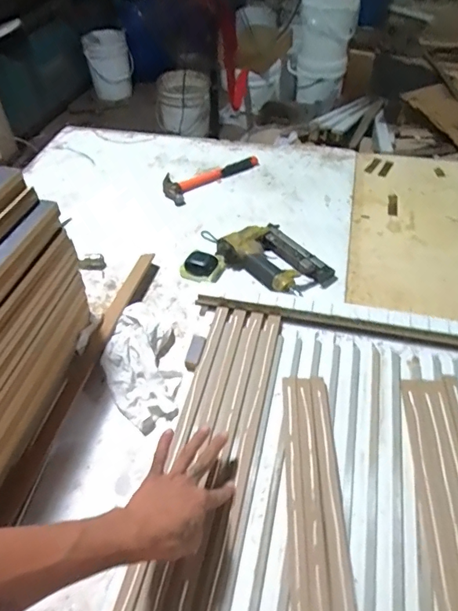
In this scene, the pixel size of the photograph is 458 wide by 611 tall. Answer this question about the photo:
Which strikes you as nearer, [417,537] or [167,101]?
[417,537]

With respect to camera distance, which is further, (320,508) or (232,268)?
(232,268)

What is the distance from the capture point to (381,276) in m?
0.860

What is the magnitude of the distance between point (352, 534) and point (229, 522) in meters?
0.147

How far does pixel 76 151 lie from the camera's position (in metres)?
1.143

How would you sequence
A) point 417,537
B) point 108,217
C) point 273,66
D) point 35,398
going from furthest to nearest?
point 273,66 → point 108,217 → point 35,398 → point 417,537

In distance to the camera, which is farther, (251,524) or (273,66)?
(273,66)

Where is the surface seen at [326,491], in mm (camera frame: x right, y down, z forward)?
(122, 233, 568)

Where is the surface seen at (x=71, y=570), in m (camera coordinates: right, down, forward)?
(-0.132, 0.221, 0.379)

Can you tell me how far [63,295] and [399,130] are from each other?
185.9cm

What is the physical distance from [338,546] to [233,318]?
1.207 ft

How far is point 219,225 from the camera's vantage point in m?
0.988

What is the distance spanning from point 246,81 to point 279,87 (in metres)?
0.333

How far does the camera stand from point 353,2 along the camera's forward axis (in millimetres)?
2220

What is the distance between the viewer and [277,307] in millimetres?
759

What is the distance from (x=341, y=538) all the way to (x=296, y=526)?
0.178ft

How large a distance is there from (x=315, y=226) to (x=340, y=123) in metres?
1.220

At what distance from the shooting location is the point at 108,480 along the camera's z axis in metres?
0.614

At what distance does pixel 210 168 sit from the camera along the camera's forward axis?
1.093 metres

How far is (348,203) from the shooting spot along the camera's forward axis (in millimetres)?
1005

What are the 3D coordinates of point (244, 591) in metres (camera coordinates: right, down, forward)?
(0.018, 0.318, 0.504)

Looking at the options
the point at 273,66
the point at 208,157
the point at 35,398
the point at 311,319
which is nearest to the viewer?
the point at 35,398

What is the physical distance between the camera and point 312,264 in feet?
2.761
